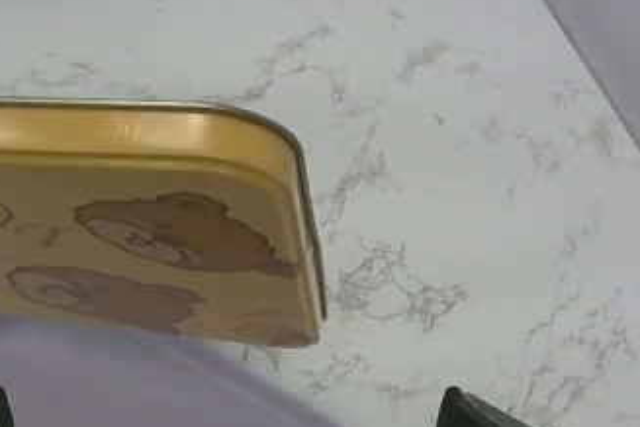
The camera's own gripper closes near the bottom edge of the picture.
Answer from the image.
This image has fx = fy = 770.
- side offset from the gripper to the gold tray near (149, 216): 1.8 centimeters to the left
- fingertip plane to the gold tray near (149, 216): 6.1 centimeters
